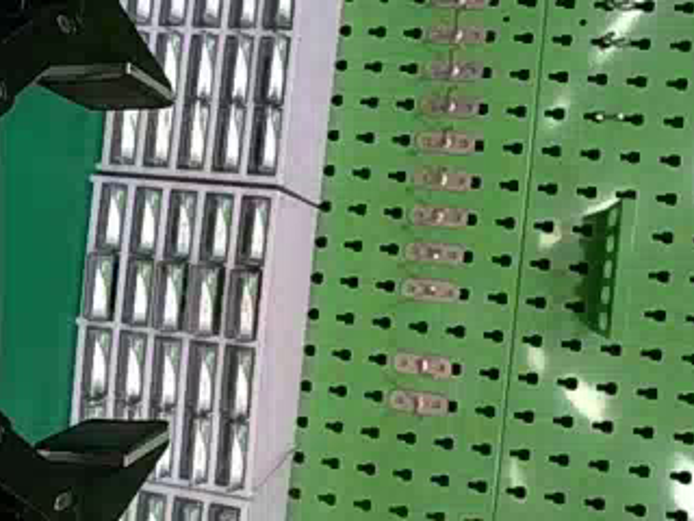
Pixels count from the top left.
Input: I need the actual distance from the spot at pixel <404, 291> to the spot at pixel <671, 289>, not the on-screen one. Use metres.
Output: 0.338
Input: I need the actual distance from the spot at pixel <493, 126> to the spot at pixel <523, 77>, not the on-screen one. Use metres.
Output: 0.085
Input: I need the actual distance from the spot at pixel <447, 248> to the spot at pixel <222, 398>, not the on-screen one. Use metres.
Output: 0.328
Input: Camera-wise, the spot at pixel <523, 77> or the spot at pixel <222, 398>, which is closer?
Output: spot at pixel <222, 398>
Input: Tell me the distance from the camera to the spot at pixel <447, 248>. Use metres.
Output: 0.613
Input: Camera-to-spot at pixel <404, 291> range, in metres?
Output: 0.624
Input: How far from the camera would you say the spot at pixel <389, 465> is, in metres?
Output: 0.620
